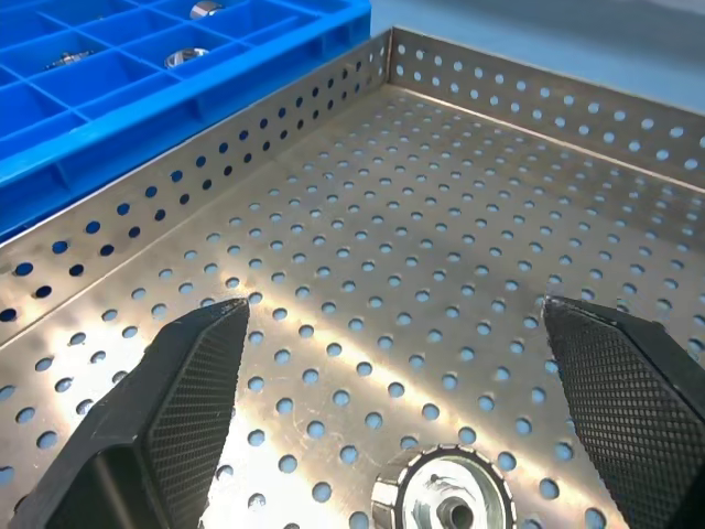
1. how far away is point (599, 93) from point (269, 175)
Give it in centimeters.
Close to 22.1 centimeters.
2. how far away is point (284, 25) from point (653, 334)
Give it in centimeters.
Close to 33.5 centimeters.
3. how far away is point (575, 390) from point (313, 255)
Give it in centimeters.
Close to 16.0 centimeters.
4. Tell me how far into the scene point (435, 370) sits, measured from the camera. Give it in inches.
Its depth is about 7.4 inches.
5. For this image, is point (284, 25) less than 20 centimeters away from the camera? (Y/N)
N.
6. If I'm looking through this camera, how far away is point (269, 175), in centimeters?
It's 27.9 centimeters away.
